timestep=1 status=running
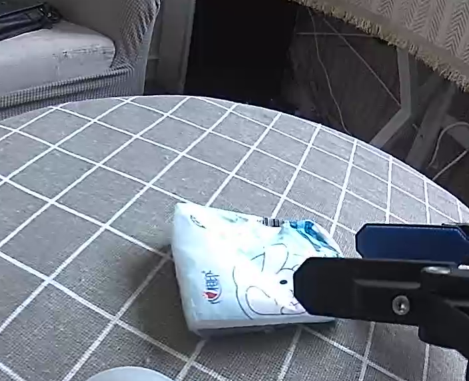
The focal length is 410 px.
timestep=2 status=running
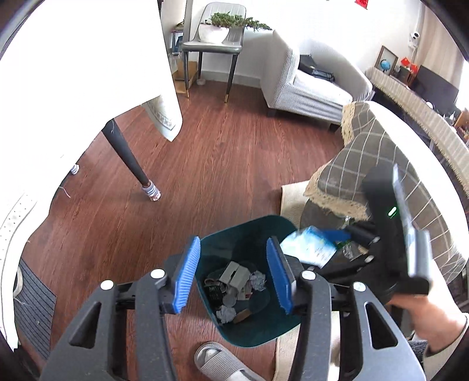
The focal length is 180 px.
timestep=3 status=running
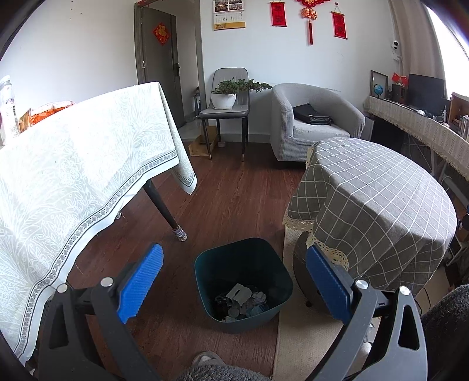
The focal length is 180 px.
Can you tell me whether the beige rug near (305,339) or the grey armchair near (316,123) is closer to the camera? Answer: The beige rug is nearer the lens.
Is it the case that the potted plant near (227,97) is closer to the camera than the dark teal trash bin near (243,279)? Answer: No
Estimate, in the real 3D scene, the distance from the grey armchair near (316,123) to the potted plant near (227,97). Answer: About 76.4 centimetres, straight-line.
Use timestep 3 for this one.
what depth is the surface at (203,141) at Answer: 180.5 centimetres or so.
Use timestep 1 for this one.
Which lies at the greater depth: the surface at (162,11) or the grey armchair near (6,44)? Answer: Probably the surface at (162,11).
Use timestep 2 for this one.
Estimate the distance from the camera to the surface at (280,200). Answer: It's about 74.7 centimetres away.
